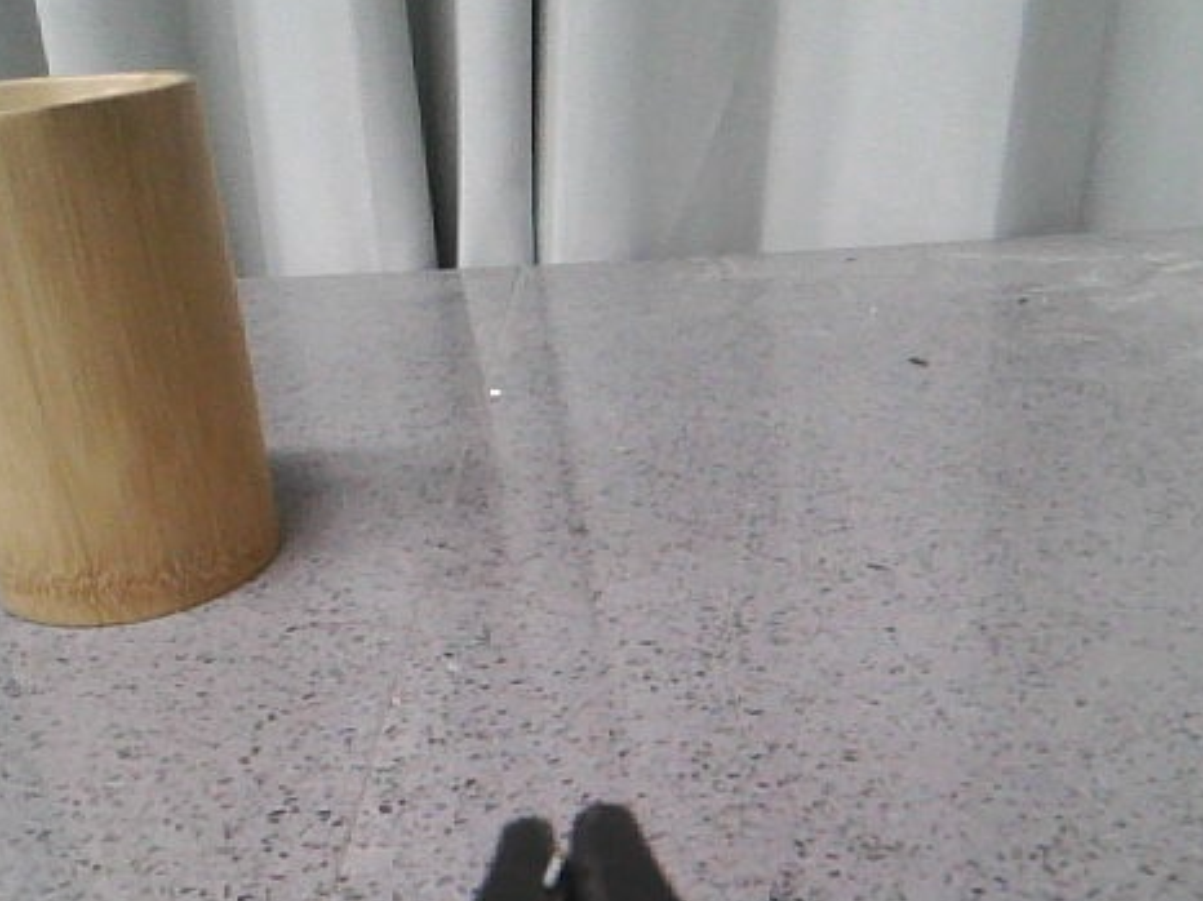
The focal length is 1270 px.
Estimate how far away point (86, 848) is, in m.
0.25
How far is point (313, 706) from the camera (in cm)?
29.4
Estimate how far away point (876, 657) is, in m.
0.30
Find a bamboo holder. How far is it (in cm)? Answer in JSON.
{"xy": [68, 344], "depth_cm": 30.1}
